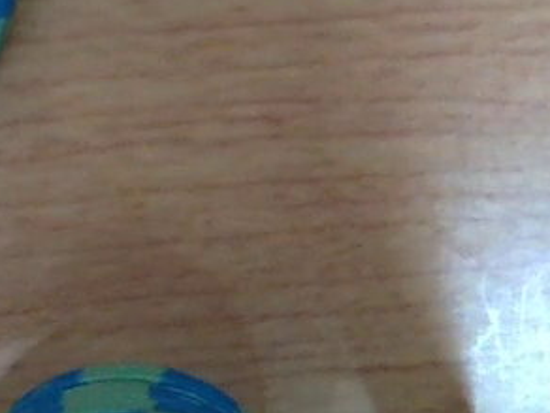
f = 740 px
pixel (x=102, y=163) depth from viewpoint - 3.2 inches
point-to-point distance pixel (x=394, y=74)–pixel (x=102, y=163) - 1.3 inches
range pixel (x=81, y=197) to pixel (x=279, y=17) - 1.2 inches
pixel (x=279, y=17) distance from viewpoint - 3.0 inches
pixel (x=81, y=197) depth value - 3.2 inches
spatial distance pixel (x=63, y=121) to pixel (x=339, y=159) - 1.2 inches
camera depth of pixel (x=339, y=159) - 3.3 inches
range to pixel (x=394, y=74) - 3.2 inches
